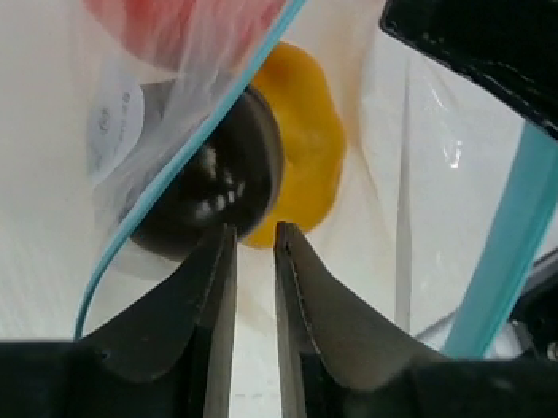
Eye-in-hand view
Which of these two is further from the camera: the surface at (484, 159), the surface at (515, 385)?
I think the surface at (484, 159).
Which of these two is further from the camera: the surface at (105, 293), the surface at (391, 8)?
I think the surface at (105, 293).
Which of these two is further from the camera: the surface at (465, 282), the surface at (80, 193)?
I think the surface at (465, 282).
